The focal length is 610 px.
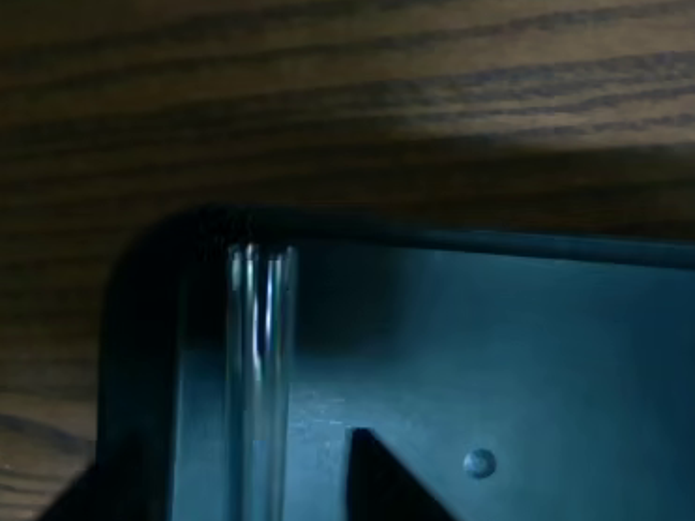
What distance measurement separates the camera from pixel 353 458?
6.33 inches

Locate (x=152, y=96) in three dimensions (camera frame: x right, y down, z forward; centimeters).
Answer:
(-5.1, -4.3, 15.0)

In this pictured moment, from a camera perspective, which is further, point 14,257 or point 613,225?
point 613,225

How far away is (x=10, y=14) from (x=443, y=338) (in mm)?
142

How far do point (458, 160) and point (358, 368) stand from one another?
6.0cm

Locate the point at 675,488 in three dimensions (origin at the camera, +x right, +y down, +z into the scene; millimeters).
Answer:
(87, 61, 182)

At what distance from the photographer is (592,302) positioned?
0.566 feet

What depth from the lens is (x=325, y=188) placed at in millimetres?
159

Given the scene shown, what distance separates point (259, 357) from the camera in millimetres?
158

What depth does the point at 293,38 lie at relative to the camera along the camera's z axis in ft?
0.504

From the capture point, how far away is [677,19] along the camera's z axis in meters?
0.168

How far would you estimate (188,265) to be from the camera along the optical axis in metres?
0.154

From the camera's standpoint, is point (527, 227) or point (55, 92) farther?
point (527, 227)

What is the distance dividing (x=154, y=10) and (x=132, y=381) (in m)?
0.097

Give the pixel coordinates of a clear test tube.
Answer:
[259,368]

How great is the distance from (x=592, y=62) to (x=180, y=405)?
0.139 metres

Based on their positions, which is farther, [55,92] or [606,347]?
[606,347]

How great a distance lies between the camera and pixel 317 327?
0.529ft

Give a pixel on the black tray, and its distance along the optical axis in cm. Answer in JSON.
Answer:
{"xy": [594, 368], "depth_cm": 17.5}
